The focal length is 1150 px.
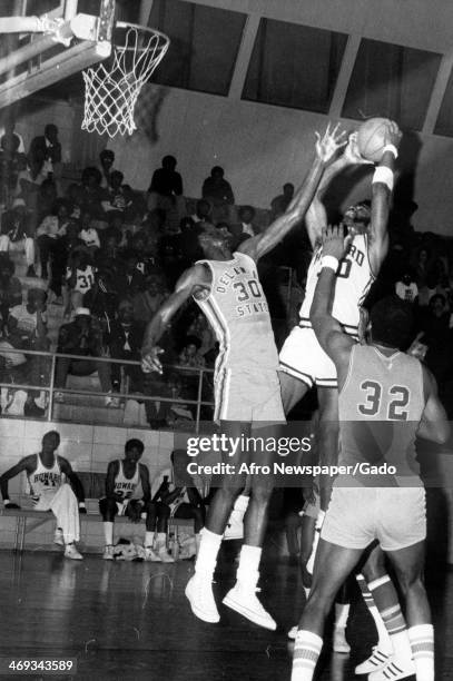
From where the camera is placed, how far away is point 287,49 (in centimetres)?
1778

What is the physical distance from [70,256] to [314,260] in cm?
719

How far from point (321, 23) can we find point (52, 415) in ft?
25.8

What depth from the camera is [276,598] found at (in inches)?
384

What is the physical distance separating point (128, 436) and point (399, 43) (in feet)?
27.6

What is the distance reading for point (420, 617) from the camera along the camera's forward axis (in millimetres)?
5805

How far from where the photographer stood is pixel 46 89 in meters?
16.5

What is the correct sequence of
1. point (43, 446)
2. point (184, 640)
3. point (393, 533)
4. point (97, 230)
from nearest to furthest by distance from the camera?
point (393, 533)
point (184, 640)
point (43, 446)
point (97, 230)

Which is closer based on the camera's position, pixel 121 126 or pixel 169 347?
pixel 169 347

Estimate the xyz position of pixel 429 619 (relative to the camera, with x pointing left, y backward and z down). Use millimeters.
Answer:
(-1028, -5812, 1415)

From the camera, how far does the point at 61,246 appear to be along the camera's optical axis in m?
14.5

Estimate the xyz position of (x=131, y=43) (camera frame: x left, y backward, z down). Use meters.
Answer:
(1.20, -14.58, -3.77)

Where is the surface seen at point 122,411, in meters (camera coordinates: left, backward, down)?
(1.28, -14.17, 0.87)

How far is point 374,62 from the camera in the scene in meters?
18.4

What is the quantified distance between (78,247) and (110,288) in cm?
70

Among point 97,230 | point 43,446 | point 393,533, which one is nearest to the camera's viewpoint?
point 393,533

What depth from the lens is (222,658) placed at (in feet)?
21.8

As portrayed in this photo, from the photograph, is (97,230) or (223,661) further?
(97,230)

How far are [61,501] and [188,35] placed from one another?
8.08 m

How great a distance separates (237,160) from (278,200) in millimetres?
1463

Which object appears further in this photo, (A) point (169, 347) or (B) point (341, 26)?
(B) point (341, 26)

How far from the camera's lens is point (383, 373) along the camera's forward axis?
5.86 m

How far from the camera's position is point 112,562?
11992 mm
